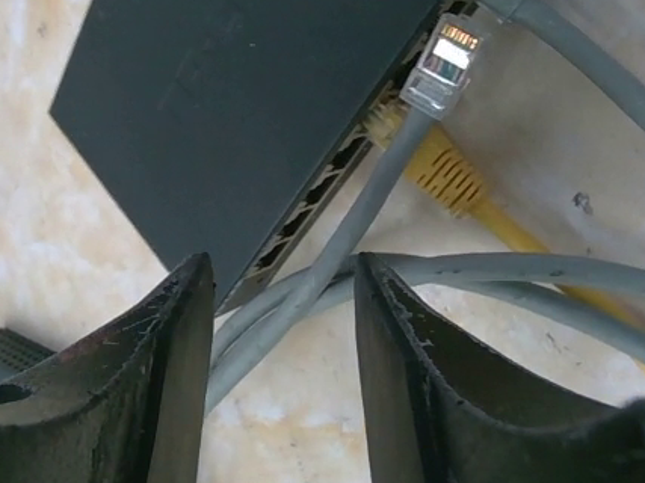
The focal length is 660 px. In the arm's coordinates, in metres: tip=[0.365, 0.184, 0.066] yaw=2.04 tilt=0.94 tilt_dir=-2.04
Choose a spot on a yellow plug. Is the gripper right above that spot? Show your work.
Yellow plug: pixel (441, 171)
Where the gripper would land: (396, 226)
Offset right in the image ≈ 0.020 m
Offset up in the image ≈ 0.020 m
Image right, in the arm's axes = (cos(yaw), sin(yaw)) = (cos(2.04), sin(2.04)) = (-0.452, 0.892)
Image up, in the arm's axes = (-sin(yaw), cos(yaw)) = (-0.892, -0.452)
Move = offset right · image right + offset up · image up = 0.020 · (-0.452, 0.892) + 0.020 · (-0.892, -0.452) = (-0.027, 0.009) m
New position = tip + move = (0.365, 0.184) + (-0.027, 0.009) = (0.338, 0.193) m
Length of the move = √((-0.027)² + 0.009²) = 0.028 m
Lined up (within 0.02 m)? 0.028 ≥ 0.02, so no
